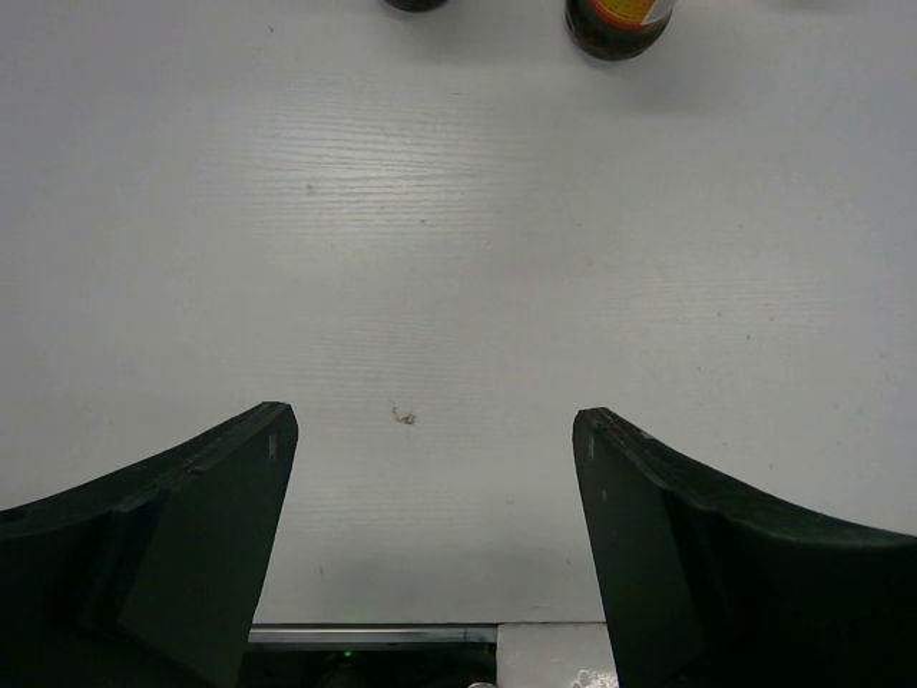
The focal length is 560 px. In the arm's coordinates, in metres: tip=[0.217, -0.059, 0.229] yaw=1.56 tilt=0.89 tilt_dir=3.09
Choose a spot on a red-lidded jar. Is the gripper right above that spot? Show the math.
Red-lidded jar: pixel (612, 29)
Going straight down, the gripper lands at: (427, 381)
Offset right in the image ≈ 0.107 m
Offset up in the image ≈ 0.208 m
Image right, in the arm's axes = (cos(yaw), sin(yaw)) = (cos(1.56), sin(1.56)) = (0.011, 1.000)
Image up, in the arm's axes = (-sin(yaw), cos(yaw)) = (-1.000, 0.011)
Move = offset right · image right + offset up · image up = 0.107 · (0.011, 1.000) + 0.208 · (-1.000, 0.011) = (-0.207, 0.109) m
Target = tip + move = (0.217, -0.059) + (-0.207, 0.109) = (0.010, 0.050) m
Length of the move = √((-0.207)² + 0.109²) = 0.234 m
Lined up (within 0.02 m)? 0.234 ≥ 0.02, so no
